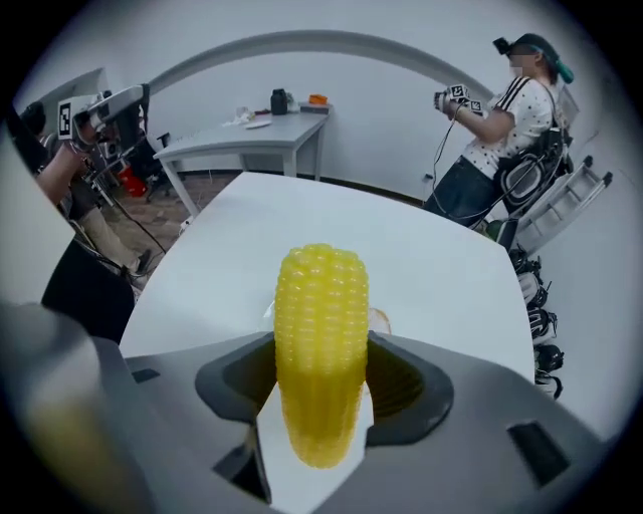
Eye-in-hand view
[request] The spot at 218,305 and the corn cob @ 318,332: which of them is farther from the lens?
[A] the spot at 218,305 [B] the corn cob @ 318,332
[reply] A
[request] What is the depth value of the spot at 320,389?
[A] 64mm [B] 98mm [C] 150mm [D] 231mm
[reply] A
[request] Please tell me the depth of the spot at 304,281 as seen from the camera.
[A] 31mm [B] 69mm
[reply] B
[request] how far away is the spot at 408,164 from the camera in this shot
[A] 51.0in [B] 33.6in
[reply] A
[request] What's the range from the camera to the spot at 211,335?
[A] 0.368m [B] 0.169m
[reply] B
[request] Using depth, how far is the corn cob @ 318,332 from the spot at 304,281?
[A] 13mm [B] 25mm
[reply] B
